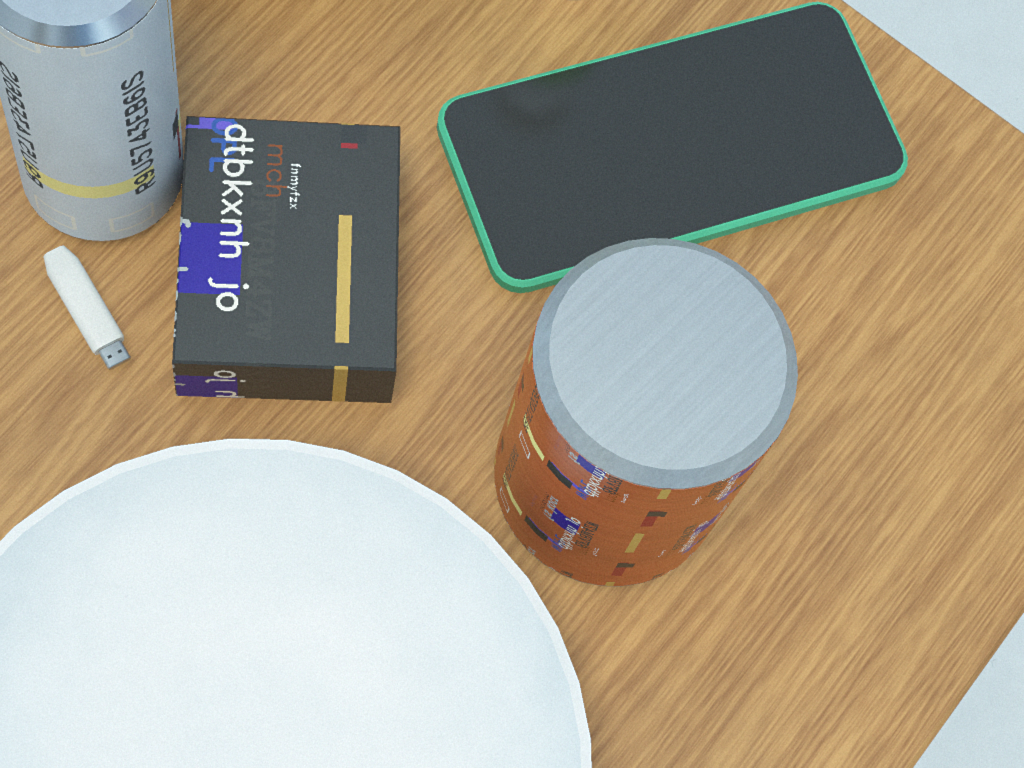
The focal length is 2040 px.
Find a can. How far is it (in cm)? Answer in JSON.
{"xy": [641, 409], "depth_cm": 55.0}
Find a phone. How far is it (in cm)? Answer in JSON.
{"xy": [670, 142], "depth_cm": 69.5}
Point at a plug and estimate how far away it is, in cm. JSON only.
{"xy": [86, 306], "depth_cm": 65.3}
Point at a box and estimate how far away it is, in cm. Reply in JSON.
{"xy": [288, 261], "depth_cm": 64.0}
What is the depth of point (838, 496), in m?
0.67
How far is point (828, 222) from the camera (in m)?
0.70
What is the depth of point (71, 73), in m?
0.56
